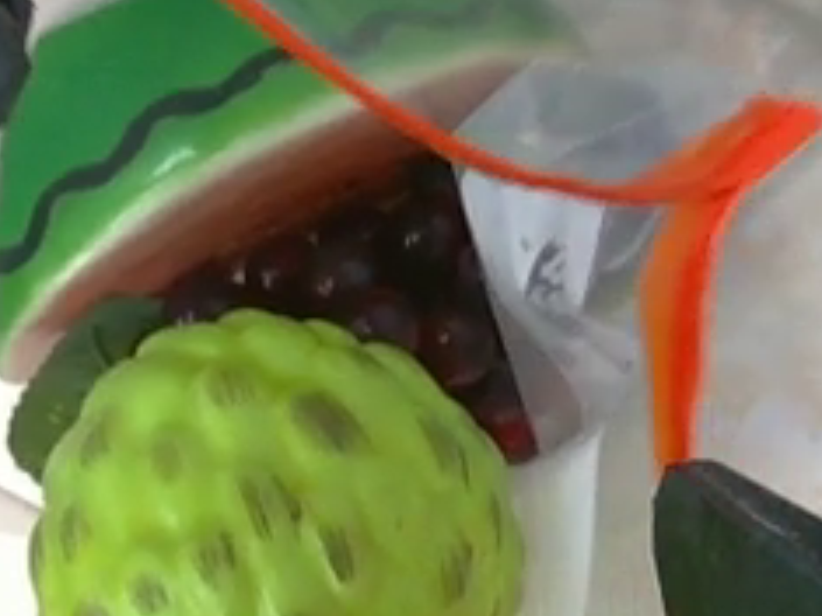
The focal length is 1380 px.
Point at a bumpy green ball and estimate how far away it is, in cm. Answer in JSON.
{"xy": [278, 537], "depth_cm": 19.1}
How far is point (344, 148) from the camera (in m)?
0.26
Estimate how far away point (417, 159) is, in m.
0.27
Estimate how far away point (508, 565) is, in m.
0.22
